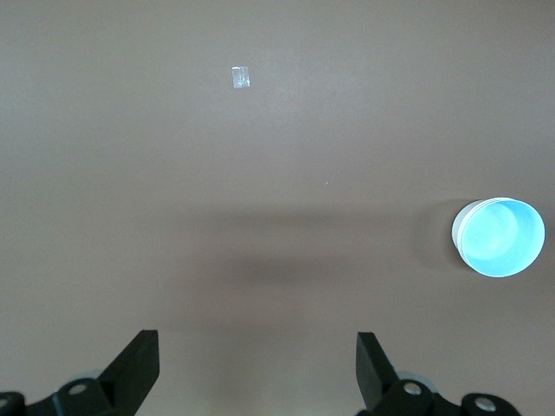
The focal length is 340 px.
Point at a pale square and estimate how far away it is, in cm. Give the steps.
Location: (241, 77)
Edges: (240, 66), (241, 87)
Span in the image = √((241 − 240)² + (87 − 66)²) = 21 px
Real span ≈ 3.2 cm
Depth = focal length × real span / span in the image = 340 × 3.2 / 21 = 51.8 cm
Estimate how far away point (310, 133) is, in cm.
52.3
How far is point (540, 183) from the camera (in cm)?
53.0
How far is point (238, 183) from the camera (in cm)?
54.2
